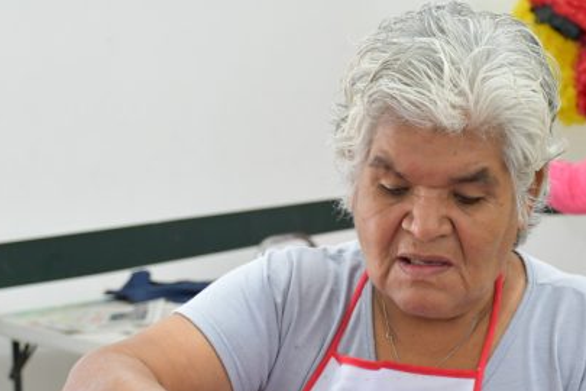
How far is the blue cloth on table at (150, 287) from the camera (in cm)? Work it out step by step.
Edges: (107, 291), (203, 290)
True size ~ 32.0 cm
Size in pixels = sqrt((203 - 107)**2 + (291 - 290)**2) = 96 px
Focal length ~ 1280 px
Depth = focal length * true size / size in pixels = 1280 * 32.0 / 96 = 426.7 cm
